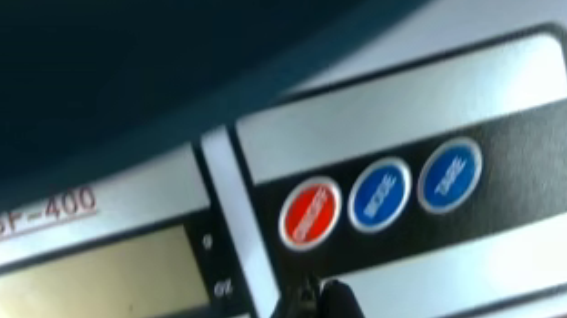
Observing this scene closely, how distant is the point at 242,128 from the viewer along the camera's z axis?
0.379 feet

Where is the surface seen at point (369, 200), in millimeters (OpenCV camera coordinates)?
(17, 8, 119)

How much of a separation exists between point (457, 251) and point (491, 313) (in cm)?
1.6

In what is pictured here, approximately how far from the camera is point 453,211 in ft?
0.389

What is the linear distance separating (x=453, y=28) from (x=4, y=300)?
0.347ft

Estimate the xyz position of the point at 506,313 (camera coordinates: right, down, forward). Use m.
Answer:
(0.047, 0.032, 0.124)

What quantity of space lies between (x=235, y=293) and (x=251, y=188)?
0.075 ft

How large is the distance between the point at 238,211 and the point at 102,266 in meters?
0.030

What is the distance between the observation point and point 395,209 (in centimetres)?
11.9

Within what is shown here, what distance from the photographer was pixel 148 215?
121 mm

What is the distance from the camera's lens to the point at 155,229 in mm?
122

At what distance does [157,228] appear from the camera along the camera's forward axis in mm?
122

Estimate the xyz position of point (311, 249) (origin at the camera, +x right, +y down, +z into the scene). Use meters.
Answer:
(0.006, 0.018, 0.122)

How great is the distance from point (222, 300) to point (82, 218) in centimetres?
3.3

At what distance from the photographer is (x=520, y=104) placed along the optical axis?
112 mm

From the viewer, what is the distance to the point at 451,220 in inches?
4.69

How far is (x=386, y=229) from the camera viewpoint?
0.120m
